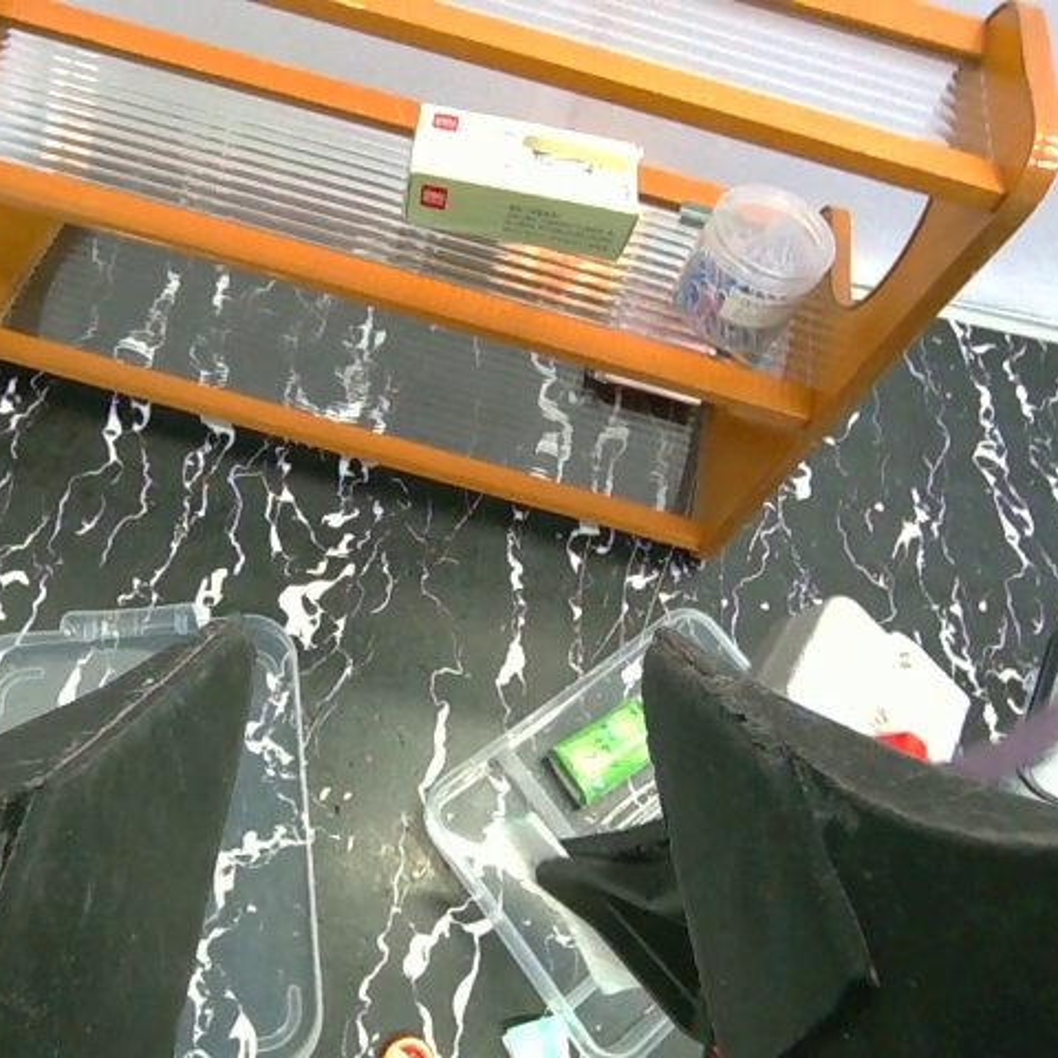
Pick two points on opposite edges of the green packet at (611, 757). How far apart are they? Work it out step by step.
Real size ≈ 3.3 cm
Endpoints: (590, 725), (625, 778)
Size in the image = √((625 - 590)² + (778 - 725)²) = 64 px
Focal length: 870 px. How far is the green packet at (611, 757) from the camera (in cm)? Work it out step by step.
Distance = focal length × real size / size in the image = 870 × 3.3 / 64 = 44.9 cm
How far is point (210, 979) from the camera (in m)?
0.406
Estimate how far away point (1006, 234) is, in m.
0.300
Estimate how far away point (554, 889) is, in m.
0.322
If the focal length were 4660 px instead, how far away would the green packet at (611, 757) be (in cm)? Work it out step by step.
Distance = focal length × real size / size in the image = 4660 × 3.3 / 64 = 240.3 cm
